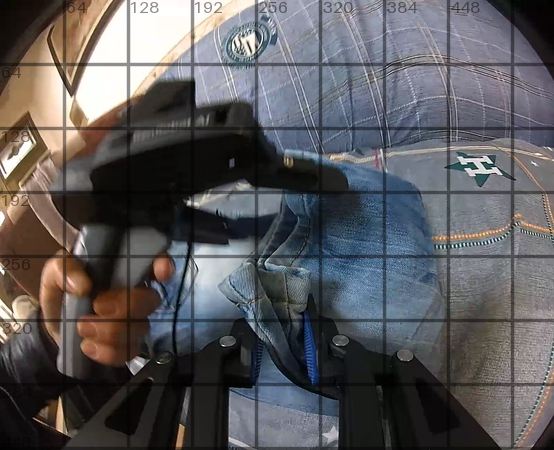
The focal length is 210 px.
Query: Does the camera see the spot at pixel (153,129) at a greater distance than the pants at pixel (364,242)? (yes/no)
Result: no
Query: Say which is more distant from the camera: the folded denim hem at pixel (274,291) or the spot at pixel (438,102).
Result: the spot at pixel (438,102)
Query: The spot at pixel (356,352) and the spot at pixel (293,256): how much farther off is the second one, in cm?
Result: By about 7 centimeters.
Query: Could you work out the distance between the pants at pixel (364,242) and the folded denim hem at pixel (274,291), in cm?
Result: Roughly 7 centimeters in a straight line.
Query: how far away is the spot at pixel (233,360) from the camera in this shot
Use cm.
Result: Looks like 7 centimeters.
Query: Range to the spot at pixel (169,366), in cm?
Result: Somewhere near 6 centimeters.
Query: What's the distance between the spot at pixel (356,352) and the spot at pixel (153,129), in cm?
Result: Just about 13 centimeters.
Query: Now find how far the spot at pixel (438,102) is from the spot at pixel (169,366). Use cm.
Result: The distance is about 52 centimeters.
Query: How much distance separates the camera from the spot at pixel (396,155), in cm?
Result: 28 centimeters from the camera.
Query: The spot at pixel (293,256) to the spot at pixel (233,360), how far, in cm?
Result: Just about 8 centimeters.
